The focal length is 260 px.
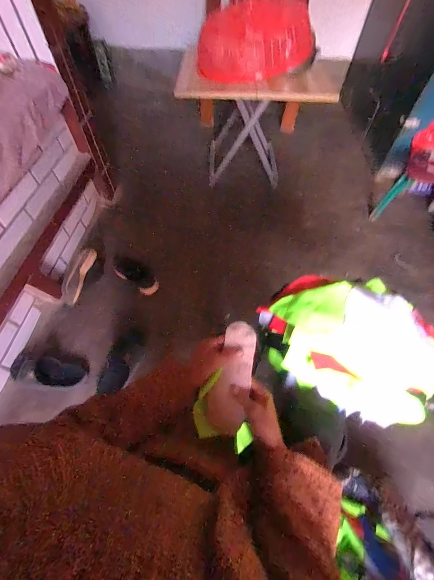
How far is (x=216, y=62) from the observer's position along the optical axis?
1091mm

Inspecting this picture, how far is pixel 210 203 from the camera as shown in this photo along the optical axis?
4.974ft

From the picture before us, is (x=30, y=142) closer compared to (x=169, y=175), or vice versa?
(x=30, y=142)

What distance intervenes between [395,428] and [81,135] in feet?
5.551

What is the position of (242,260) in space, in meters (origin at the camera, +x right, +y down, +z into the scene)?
(0.154, -0.177, 1.525)

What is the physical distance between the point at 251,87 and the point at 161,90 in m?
0.829

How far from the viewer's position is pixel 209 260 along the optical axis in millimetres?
1478

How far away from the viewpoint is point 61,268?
1153 mm

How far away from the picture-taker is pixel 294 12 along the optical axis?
0.986 m

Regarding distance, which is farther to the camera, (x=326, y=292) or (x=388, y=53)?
(x=388, y=53)

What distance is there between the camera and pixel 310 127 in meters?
1.804

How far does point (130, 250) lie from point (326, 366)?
102.7 cm

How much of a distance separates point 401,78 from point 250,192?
44.09 inches

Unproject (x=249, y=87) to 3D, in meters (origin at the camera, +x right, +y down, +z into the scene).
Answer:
(0.142, -0.882, 1.117)

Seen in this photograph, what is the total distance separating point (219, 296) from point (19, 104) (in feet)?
3.772

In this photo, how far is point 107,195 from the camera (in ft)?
4.171

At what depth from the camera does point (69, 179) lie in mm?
1093

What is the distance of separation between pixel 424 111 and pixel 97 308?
7.314 ft

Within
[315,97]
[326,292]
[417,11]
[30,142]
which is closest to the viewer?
[326,292]

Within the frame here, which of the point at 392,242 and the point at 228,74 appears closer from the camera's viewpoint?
the point at 228,74

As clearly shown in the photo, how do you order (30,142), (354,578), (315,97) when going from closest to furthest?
(354,578) → (30,142) → (315,97)

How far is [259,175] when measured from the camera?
4.871 feet

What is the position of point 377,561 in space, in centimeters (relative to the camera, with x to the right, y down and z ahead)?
(38.6, 64.9, 61.3)
